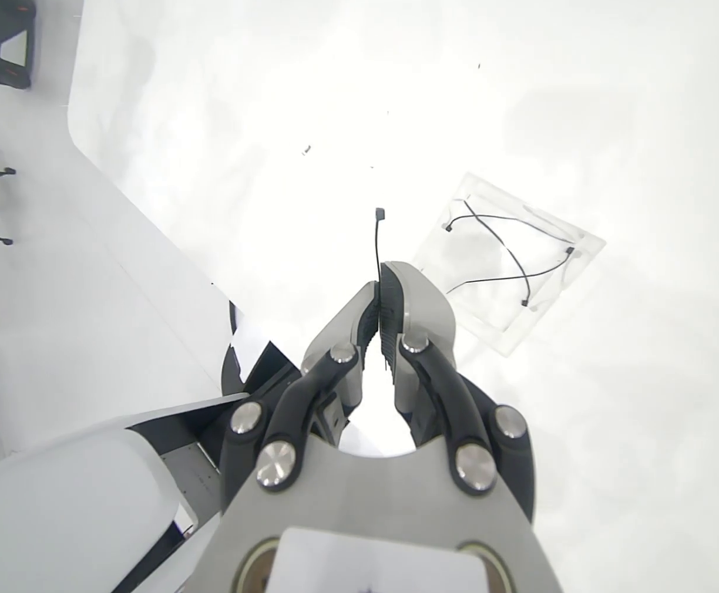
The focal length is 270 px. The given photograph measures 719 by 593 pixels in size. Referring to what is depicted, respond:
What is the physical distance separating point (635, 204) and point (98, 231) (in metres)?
2.484

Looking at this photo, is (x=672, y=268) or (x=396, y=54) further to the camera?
(x=396, y=54)

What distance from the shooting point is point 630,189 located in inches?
6.22

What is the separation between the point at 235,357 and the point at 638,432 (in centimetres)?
87.8

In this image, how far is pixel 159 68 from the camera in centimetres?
33.8

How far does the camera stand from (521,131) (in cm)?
17.9

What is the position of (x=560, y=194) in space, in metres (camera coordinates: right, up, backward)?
(0.147, 0.075, -0.176)

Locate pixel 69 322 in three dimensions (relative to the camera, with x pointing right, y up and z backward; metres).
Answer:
(-2.167, -0.182, -2.155)

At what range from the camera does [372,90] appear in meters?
0.225

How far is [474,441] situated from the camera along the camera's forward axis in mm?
61

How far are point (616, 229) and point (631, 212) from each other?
0.013 meters

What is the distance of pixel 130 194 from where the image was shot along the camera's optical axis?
0.406 metres

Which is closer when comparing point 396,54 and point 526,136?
point 526,136

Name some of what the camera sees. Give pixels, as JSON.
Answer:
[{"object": "black zip tie", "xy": [380, 214]}, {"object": "clear square tray", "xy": [484, 306]}]

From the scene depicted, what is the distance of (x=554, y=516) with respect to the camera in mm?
218

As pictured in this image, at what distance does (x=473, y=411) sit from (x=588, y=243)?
185mm

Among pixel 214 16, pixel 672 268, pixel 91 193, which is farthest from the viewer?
pixel 91 193

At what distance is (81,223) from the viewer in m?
1.863
